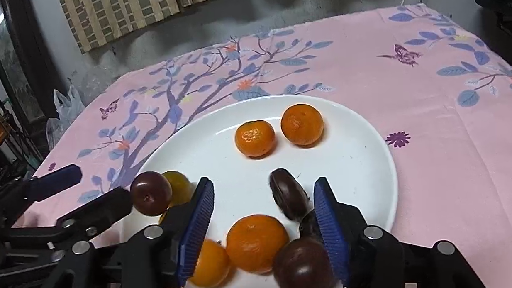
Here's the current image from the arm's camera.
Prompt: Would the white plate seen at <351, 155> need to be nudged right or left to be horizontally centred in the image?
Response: left

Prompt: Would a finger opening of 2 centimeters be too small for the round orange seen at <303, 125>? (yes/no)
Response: Yes.

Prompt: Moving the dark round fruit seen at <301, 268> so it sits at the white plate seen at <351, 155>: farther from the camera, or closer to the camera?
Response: farther

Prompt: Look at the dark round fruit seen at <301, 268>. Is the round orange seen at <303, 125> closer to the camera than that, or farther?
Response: farther

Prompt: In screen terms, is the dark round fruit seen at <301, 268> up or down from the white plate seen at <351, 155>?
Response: down

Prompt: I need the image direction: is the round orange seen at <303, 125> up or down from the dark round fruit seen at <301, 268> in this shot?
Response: up

